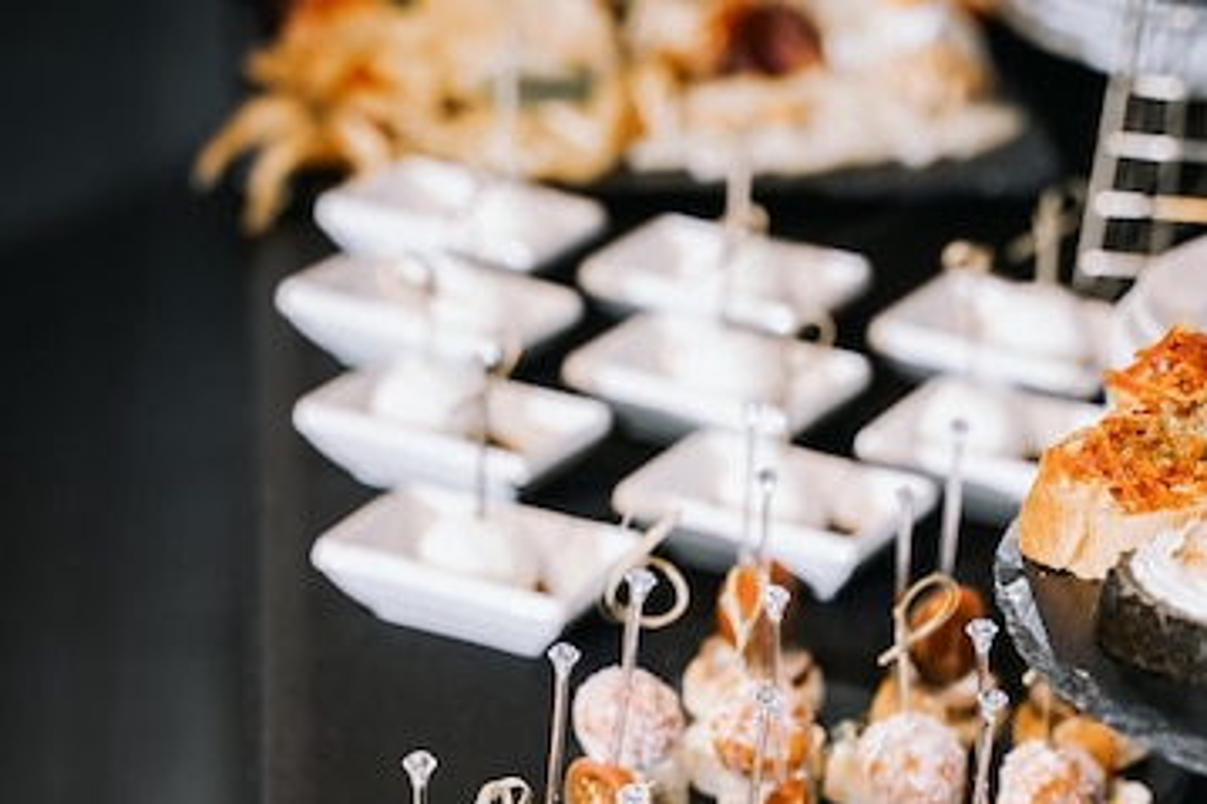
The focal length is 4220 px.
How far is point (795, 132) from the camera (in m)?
1.846
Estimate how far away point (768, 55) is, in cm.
189.2
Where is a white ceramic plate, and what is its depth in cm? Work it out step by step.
Pixel: (445, 576)
Opposite edges: (314, 553), (633, 560)
Span in pixels = √((633 - 314)² + (560 - 553)²) = 319 px
Real span ≈ 11.0 cm
Depth = focal length × real span / span in pixels = 4220 × 11.0 / 319 = 145.5 cm
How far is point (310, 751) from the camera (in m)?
1.392
